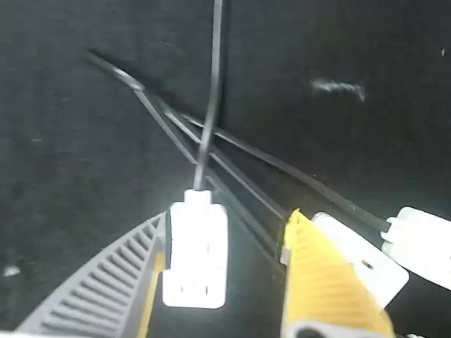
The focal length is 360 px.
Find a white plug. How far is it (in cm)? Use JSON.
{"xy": [195, 277], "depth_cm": 14.9}
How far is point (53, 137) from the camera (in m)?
0.165
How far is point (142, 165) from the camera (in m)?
0.167
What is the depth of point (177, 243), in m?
0.146
